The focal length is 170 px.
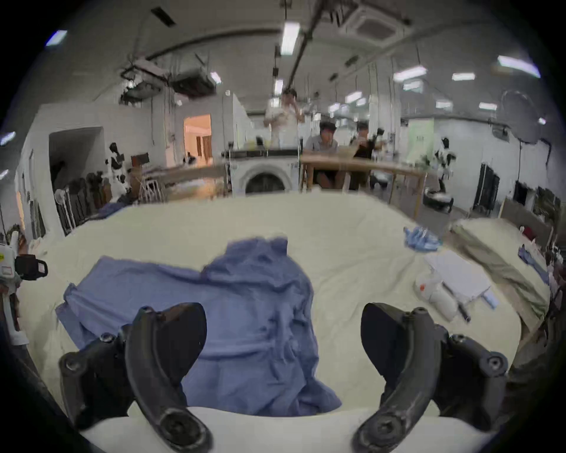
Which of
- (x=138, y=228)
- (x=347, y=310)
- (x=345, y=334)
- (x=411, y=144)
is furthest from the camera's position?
(x=411, y=144)

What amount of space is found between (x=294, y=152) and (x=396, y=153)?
3.666 m

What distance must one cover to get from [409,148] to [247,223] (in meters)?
5.597

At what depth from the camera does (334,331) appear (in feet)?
0.757

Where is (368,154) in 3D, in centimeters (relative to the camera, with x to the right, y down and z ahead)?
(115.3, -97.7, 194.0)

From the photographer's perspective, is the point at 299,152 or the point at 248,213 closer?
the point at 248,213

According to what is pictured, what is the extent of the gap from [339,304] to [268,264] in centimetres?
17.0

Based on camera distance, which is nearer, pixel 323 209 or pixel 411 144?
pixel 323 209

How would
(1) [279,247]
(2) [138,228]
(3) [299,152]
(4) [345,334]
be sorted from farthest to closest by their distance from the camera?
(3) [299,152]
(2) [138,228]
(1) [279,247]
(4) [345,334]

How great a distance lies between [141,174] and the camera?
3.461 meters

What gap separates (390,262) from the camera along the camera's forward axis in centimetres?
38.3

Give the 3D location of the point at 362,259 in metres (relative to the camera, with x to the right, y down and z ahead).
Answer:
(0.207, 0.087, 0.401)

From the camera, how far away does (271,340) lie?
0.695ft

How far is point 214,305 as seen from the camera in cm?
26.7

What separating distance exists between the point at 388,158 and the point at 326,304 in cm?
449.3

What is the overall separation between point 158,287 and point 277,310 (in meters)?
0.265

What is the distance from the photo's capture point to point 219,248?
451 mm

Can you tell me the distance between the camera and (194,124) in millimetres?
4993

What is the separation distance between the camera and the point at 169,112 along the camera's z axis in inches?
166.28

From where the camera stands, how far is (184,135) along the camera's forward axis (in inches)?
199.75

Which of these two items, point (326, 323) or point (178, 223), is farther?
point (178, 223)

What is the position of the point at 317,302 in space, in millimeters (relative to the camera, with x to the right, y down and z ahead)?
(65, 141, 289)

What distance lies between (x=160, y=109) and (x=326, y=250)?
693.3cm
